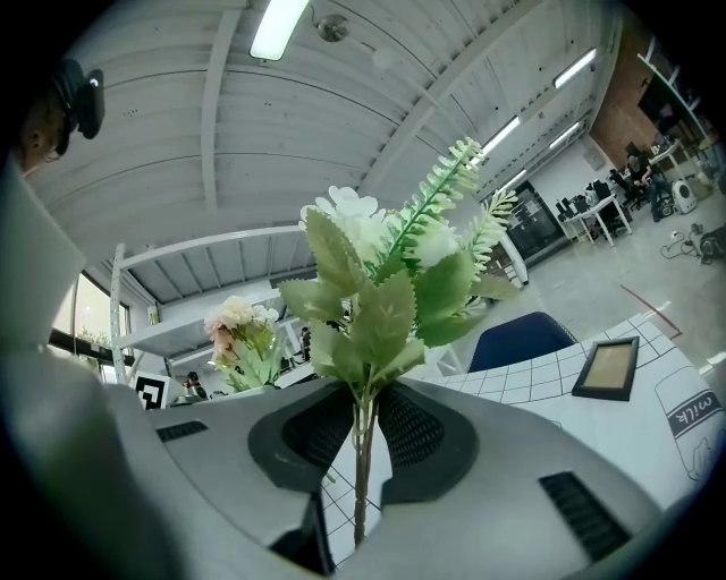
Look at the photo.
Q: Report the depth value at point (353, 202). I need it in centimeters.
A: around 10.7 cm
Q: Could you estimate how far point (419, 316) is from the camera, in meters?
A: around 0.095 m
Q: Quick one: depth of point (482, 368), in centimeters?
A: around 51.7 cm
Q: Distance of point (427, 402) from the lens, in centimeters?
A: around 6.3 cm
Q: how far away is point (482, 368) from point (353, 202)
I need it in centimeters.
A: around 68.3 cm
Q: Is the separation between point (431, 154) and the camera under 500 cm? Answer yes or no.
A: yes
